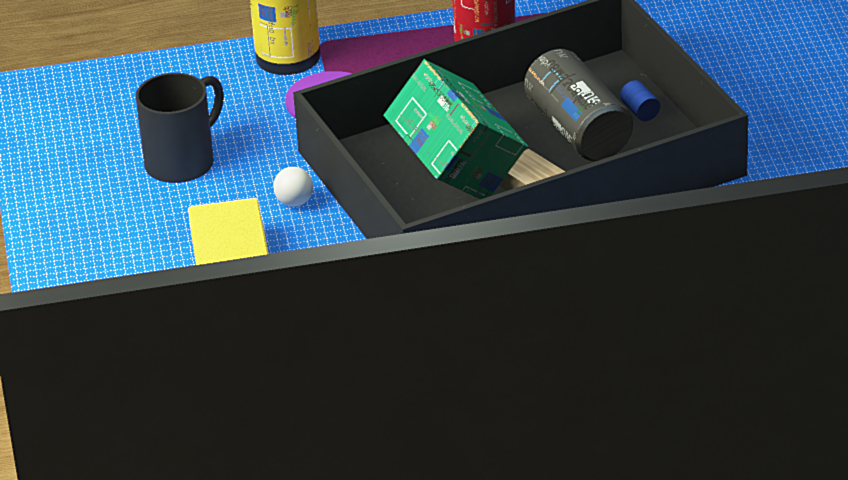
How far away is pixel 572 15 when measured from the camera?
3.419 m

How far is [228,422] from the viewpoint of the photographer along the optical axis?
257.5cm

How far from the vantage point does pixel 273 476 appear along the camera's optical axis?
2617 millimetres

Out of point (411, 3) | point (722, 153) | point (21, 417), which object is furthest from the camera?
point (411, 3)

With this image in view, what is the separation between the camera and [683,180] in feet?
10.695

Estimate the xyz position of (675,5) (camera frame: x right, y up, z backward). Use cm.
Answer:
(27.2, 25.4, -354.3)

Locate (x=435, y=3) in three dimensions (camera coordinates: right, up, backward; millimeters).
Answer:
(17, 344, -4757)

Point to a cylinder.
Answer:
[640,100]

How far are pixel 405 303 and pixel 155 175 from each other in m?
0.849

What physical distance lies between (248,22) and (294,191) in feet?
4.937

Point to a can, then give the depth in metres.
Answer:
[578,105], 3.296 metres

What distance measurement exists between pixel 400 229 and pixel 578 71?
313mm

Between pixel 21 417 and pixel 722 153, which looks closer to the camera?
pixel 21 417

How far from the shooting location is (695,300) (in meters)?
2.587

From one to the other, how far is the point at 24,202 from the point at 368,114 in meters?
0.363

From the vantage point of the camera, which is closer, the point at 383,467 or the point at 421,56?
the point at 383,467

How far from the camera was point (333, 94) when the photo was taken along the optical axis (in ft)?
10.943

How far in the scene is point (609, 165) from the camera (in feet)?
10.511

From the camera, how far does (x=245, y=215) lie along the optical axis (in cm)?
321.9
